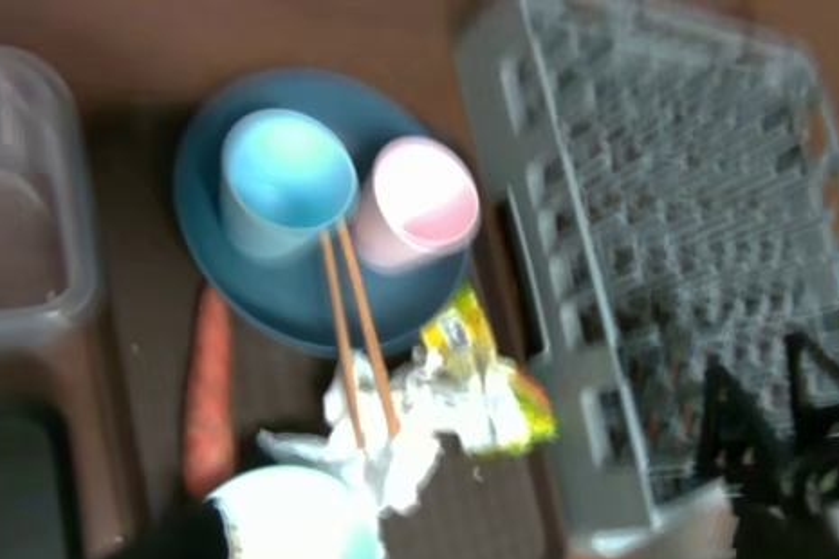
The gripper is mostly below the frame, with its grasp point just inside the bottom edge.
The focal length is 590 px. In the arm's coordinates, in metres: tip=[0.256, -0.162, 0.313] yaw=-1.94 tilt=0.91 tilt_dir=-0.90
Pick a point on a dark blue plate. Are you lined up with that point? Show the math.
Dark blue plate: pixel (278, 294)
Spot straight below the gripper: (188, 507)
Error right in the image ≈ 0.037 m
Error up in the image ≈ 0.142 m
Image right, in the arm's axes = (cos(yaw), sin(yaw)) = (cos(-1.94), sin(-1.94)) = (-0.361, -0.933)
Image up, in the arm's axes = (-sin(yaw), cos(yaw)) = (0.933, -0.361)
Move = error right × image right + error up × image up = 0.037 × (-0.361, -0.933) + 0.142 × (0.933, -0.361) = (0.119, -0.086) m
Target = tip + move = (0.256, -0.162) + (0.119, -0.086) = (0.375, -0.248) m
Distance to move = √(0.119² + (-0.086)²) = 0.147 m
Lined up (within 0.02 m)? 0.147 ≥ 0.02, so no
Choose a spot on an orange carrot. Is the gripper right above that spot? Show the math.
Orange carrot: pixel (210, 435)
Spot straight below the gripper: (188, 507)
Error right in the image ≈ 0.003 m
Error up in the image ≈ 0.041 m
Image right, in the arm's axes = (cos(yaw), sin(yaw)) = (cos(-1.94), sin(-1.94)) = (-0.361, -0.933)
Image up, in the arm's axes = (-sin(yaw), cos(yaw)) = (0.933, -0.361)
Move = error right × image right + error up × image up = 0.003 × (-0.361, -0.933) + 0.041 × (0.933, -0.361) = (0.037, -0.018) m
Target = tip + move = (0.256, -0.162) + (0.037, -0.018) = (0.293, -0.180) m
Distance to move = √(0.037² + (-0.018)²) = 0.041 m
Lined up (within 0.02 m)? 0.041 ≥ 0.02, so no
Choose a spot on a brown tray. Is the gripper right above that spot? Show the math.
Brown tray: pixel (479, 543)
Spot straight below the gripper: (188, 507)
Error right in the image ≈ 0.206 m
Error up in the image ≈ -0.026 m
Image right, in the arm's axes = (cos(yaw), sin(yaw)) = (cos(-1.94), sin(-1.94)) = (-0.361, -0.933)
Image up, in the arm's axes = (-sin(yaw), cos(yaw)) = (0.933, -0.361)
Move = error right × image right + error up × image up = 0.206 × (-0.361, -0.933) + (-0.026) × (0.933, -0.361) = (-0.099, -0.183) m
Target = tip + move = (0.256, -0.162) + (-0.099, -0.183) = (0.157, -0.345) m
Distance to move = √((-0.099)² + (-0.183)²) = 0.208 m
Lined up (within 0.02 m)? 0.208 ≥ 0.02, so no
